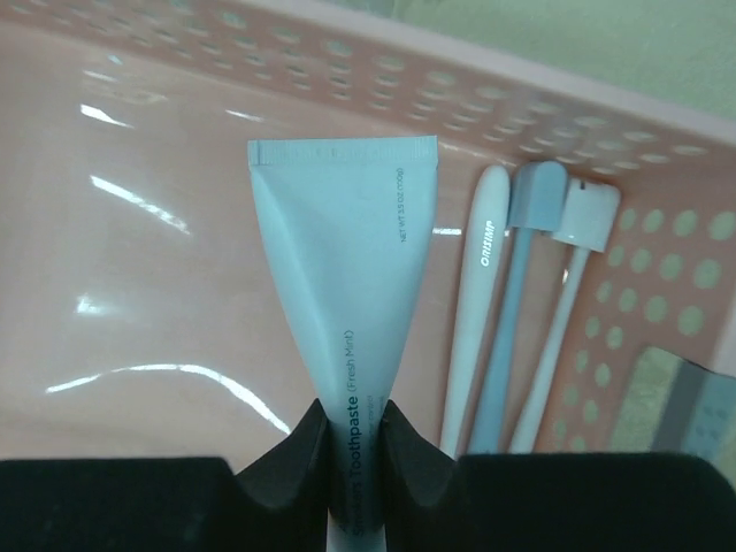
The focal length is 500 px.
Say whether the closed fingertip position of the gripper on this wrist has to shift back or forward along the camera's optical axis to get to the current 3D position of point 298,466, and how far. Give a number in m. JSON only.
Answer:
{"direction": "back", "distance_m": 0.059}

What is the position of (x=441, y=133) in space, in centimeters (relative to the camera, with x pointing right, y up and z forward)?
(2.9, 5.7, 20.2)

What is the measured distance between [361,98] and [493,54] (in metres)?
0.065

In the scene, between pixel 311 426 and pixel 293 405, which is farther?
pixel 293 405

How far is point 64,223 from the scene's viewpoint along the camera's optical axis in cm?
20.6

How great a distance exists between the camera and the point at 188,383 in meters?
0.217

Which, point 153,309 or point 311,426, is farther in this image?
point 153,309

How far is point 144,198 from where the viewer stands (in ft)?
0.675

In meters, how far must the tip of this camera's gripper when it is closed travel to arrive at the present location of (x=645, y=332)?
0.101

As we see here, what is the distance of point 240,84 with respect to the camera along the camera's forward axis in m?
0.200

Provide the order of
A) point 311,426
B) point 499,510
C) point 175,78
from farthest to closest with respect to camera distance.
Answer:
1. point 175,78
2. point 311,426
3. point 499,510

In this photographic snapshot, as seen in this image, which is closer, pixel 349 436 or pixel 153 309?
pixel 349 436

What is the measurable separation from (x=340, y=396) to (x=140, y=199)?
139 millimetres

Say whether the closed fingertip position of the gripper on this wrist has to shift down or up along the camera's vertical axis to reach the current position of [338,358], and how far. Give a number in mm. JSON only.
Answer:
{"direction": "up", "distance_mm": 18}

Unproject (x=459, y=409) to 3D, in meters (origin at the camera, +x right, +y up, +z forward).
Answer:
(0.039, -0.058, 0.214)

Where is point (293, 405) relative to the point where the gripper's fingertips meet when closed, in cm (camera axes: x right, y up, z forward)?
(-2.9, -1.9, 7.4)

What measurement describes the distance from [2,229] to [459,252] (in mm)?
192

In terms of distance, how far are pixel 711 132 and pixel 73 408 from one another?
0.840 feet

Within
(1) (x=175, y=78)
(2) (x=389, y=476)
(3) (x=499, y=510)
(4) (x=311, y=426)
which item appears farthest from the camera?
(1) (x=175, y=78)

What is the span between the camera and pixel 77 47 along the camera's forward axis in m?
0.196

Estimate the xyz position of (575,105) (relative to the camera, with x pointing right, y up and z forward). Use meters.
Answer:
(0.055, 0.045, 0.132)

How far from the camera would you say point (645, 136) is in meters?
0.141

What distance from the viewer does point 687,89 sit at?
0.209 m

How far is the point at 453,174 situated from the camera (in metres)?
0.207

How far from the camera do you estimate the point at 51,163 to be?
0.665ft

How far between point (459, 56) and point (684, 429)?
121mm

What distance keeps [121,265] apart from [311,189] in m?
0.127
